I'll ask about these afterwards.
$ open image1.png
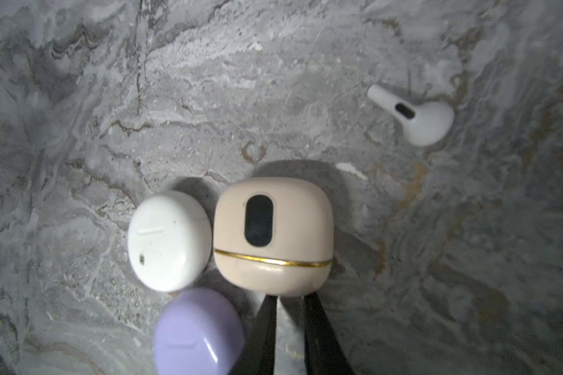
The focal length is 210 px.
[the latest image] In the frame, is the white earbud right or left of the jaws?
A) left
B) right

B) right

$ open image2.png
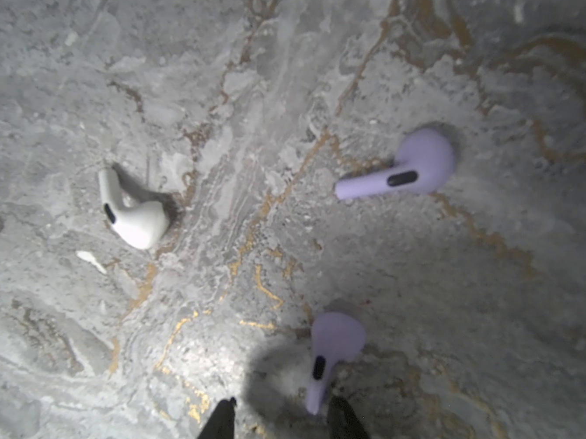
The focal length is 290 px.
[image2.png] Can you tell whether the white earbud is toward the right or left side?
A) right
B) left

B) left

